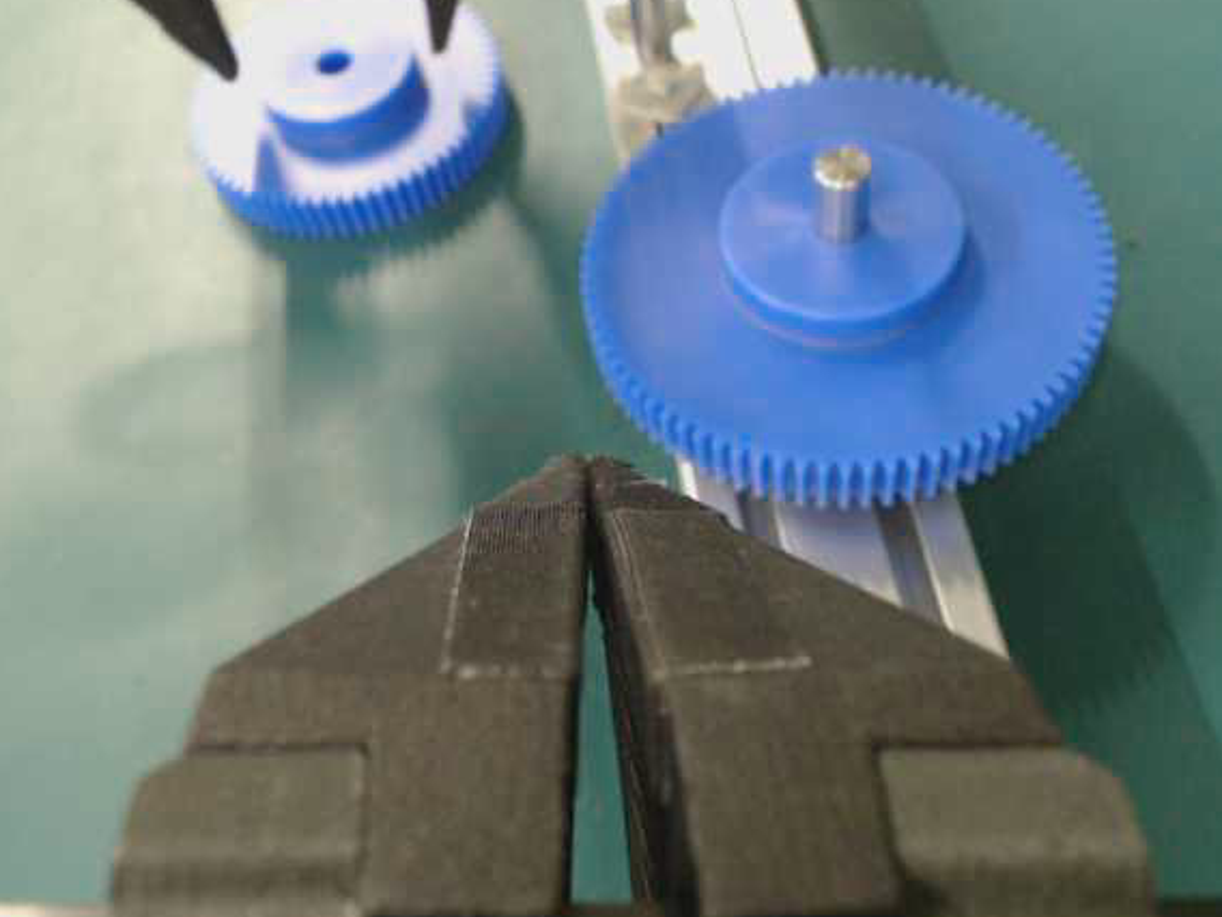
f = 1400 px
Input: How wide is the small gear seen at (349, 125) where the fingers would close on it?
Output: It measures about 9.6 centimetres.
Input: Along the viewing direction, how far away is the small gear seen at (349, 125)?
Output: Roughly 40.9 centimetres from the viewpoint.
